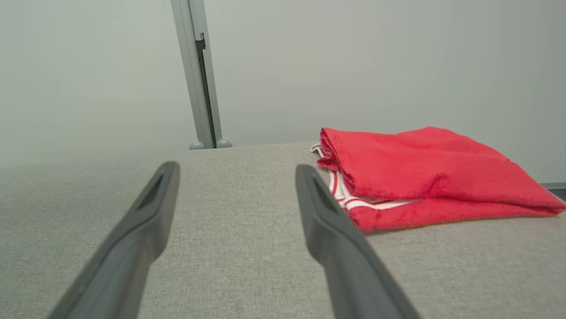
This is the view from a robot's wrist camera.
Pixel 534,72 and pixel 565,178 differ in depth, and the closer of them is pixel 534,72.
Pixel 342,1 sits 60.9 centimeters from the camera.
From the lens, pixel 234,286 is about 22.4 centimeters away.
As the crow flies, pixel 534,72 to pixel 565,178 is 34.2 centimeters.
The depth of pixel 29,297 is 20.8 centimeters.
